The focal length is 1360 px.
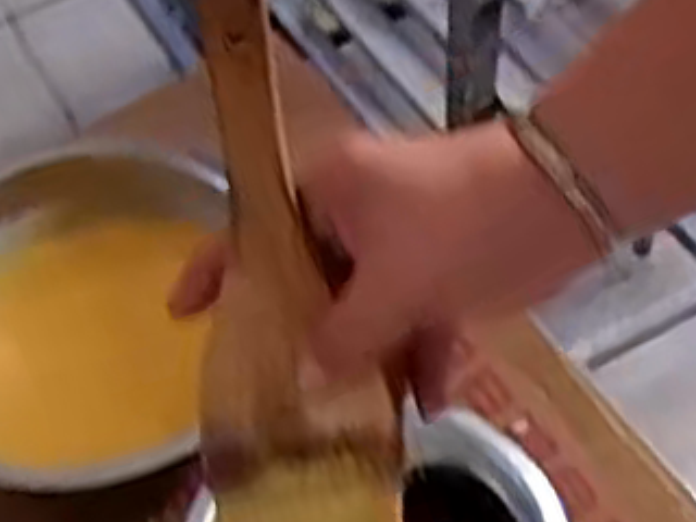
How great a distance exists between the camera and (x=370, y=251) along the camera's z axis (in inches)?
17.83

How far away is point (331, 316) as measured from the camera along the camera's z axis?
1.527ft

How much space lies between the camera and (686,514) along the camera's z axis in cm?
70.9

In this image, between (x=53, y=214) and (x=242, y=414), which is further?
(x=53, y=214)

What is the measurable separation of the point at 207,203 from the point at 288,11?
52.4 centimetres

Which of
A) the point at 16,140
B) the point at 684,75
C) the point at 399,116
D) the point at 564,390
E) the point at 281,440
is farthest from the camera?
the point at 16,140

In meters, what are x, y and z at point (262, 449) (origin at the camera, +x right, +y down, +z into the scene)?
(-0.032, 0.070, 0.502)

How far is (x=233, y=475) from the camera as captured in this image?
0.503 m

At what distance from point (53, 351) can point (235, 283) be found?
1.065ft

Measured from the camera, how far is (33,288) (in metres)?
0.789

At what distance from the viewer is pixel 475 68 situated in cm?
85.9

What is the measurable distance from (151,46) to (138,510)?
1054 millimetres

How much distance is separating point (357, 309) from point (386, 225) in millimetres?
33

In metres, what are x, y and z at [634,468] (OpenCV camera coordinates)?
(0.152, 0.111, 0.726)

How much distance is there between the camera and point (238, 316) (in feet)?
1.642

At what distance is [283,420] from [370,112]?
63.5 centimetres

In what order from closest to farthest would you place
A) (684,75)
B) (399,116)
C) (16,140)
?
(684,75) < (399,116) < (16,140)

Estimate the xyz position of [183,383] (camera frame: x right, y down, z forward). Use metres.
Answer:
(-0.099, 0.074, 0.812)

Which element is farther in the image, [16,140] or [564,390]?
[16,140]

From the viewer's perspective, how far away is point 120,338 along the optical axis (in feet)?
2.629

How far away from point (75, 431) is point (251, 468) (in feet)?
1.022

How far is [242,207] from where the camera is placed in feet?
1.599

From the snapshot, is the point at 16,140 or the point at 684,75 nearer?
the point at 684,75
